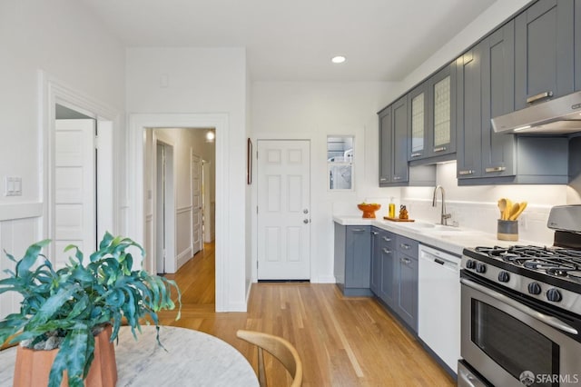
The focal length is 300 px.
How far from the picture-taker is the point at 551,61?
1.69m

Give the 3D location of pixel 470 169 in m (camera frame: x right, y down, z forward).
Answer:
(1.42, -0.19, 2.37)

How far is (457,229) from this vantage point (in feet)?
9.35

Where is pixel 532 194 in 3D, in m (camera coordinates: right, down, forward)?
(1.77, 0.01, 2.20)

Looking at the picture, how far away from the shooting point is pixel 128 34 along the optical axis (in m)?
2.96

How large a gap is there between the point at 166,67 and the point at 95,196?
1530mm

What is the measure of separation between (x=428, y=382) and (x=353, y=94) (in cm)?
347

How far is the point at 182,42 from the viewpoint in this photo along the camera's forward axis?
10.3ft

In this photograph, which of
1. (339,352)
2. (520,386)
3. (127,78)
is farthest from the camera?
(127,78)

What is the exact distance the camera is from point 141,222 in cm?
326

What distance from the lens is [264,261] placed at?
4246mm

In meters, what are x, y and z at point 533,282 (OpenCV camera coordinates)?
(1.10, 0.40, 1.37)

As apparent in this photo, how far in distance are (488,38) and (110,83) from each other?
3280mm

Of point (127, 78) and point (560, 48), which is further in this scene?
point (127, 78)

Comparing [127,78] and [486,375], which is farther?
[127,78]

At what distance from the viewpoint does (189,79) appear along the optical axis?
3244mm

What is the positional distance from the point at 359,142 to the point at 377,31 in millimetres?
1616

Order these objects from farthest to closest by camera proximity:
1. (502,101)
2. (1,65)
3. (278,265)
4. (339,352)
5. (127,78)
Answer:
1. (278,265)
2. (127,78)
3. (339,352)
4. (502,101)
5. (1,65)

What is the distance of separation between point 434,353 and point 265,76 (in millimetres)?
3592

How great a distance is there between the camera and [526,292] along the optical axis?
1409 millimetres

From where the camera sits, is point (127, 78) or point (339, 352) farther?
point (127, 78)

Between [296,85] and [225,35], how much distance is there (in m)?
1.43

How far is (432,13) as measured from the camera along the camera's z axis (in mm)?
2576
